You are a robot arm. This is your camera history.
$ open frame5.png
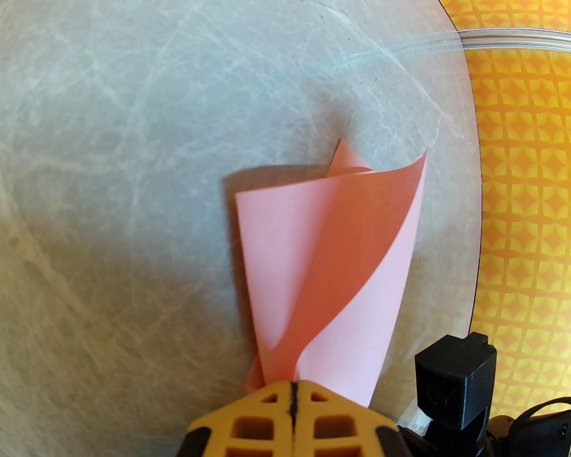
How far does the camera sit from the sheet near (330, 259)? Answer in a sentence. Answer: The z-distance from the camera to the sheet near (330, 259) is 94 millimetres.
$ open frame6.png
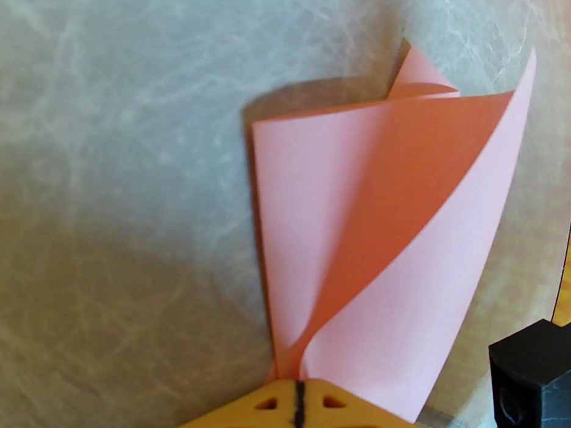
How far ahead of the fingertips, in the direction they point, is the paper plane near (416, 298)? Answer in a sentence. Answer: In the pointing direction, the distance still to close between the jaws and the paper plane near (416, 298) is 12 millimetres.
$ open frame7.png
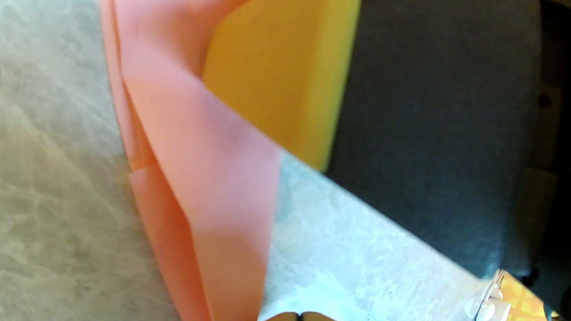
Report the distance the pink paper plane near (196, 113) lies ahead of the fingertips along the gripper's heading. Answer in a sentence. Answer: Along the tool axis, the pink paper plane near (196, 113) sits beyond the tool tip by 9 millimetres.
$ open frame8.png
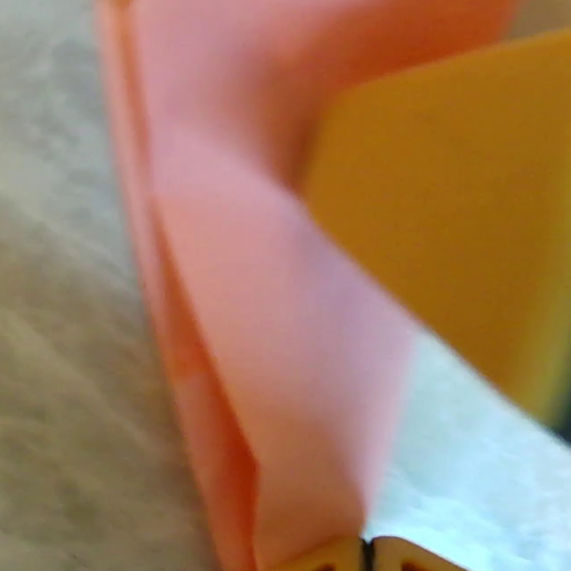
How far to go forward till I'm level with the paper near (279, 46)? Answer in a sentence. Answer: Counting only the direction the gripper points, the paper near (279, 46) is ahead of the jaw tips by 9 millimetres.
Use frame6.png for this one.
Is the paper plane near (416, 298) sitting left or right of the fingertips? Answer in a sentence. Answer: The lateral correction needed for the paper plane near (416, 298) is to the right.
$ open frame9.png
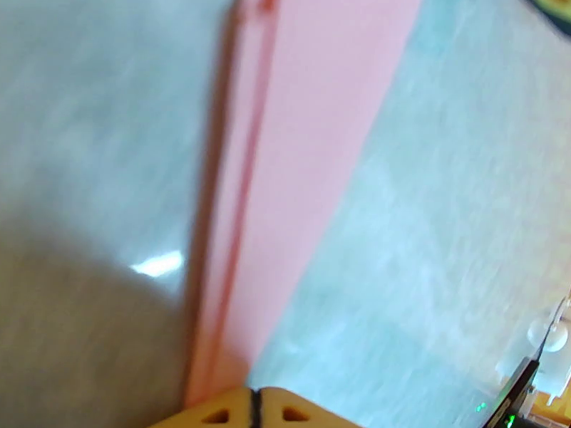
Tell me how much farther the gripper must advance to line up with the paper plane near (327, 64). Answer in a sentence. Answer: To be level with the paper plane near (327, 64), the gripper must still advance 23 millimetres.
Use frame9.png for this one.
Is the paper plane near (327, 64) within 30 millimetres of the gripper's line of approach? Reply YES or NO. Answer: NO.
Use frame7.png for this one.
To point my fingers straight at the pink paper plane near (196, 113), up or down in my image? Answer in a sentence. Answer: In the camera picture, the vertical way to aim at the pink paper plane near (196, 113) is up.
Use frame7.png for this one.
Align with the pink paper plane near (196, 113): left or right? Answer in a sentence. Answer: To bring the tool in line with the pink paper plane near (196, 113), nudge it left.
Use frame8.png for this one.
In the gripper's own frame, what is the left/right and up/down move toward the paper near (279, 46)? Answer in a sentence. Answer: Aligning the claw with the paper near (279, 46) in the tool frame takes 2 millimetres to the left and 74 millimetres up.
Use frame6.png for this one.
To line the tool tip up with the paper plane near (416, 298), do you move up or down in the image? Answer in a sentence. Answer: For the jaws to point directly at the paper plane near (416, 298), the camera frame direction is up.
